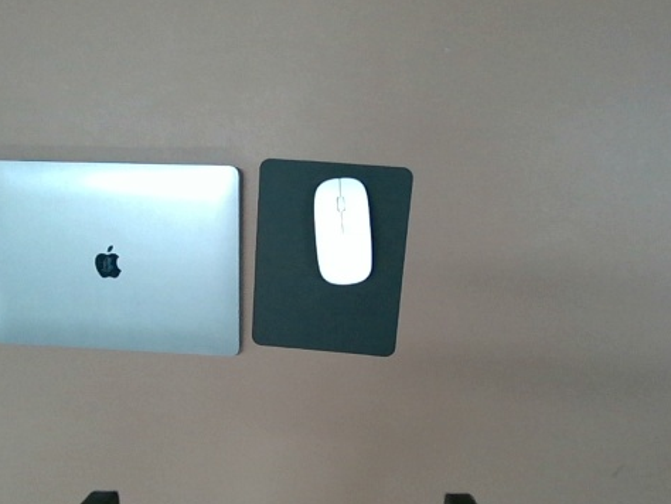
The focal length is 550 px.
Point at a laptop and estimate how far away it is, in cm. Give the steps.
Position in the image: (108, 255)
Edge pixels: (104, 347), (108, 163)
Apparent size = √((108 - 104)² + (347 - 163)²) = 184 px
Real size ≈ 20.9 cm
Depth = focal length · real size / apparent size = 550 · 20.9 / 184 = 62.5 cm
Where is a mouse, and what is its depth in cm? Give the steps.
Position in the image: (341, 198)
Edge pixels: (339, 177), (346, 285)
Apparent size = √((346 - 339)² + (285 - 177)²) = 108 px
Real size ≈ 11.4 cm
Depth = focal length · real size / apparent size = 550 · 11.4 / 108 = 58.1 cm
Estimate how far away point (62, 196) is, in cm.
60.6
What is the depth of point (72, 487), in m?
0.69
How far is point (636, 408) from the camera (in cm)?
61.7
